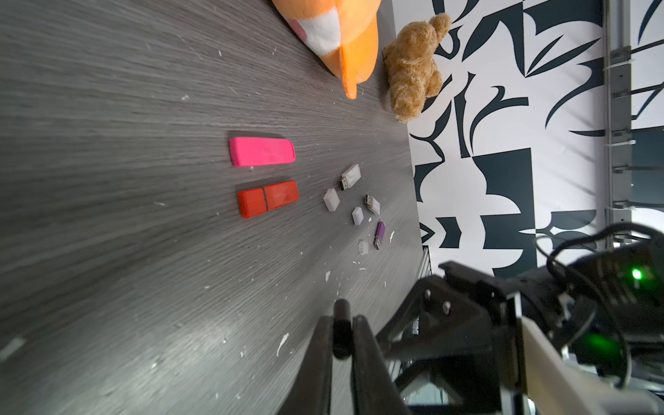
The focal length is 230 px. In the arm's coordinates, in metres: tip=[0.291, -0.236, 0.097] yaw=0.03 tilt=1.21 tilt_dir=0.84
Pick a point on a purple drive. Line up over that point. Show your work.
Purple drive: at (381, 223)
Going straight down, the gripper lands at: (213, 313)
Gap right in the image: about 0.280 m
Gap up in the image: about 0.094 m
Image right, in the arm's axes = (cos(yaw), sin(yaw)) = (cos(0.03), sin(0.03)) = (1.000, 0.030)
Image up, in the arm's axes = (-sin(yaw), cos(yaw)) = (-0.030, 1.000)
Move = gap right * image right + gap up * image up = 0.280 * (1.000, 0.030) + 0.094 * (-0.030, 1.000) = (0.277, 0.102) m
Goal = tip + move = (0.291, -0.236) + (0.277, 0.102) = (0.568, -0.134) m
Distance to move = sqrt(0.277^2 + 0.102^2) = 0.295 m
Lined up already (within 0.02 m)? 0.295 >= 0.02, so no
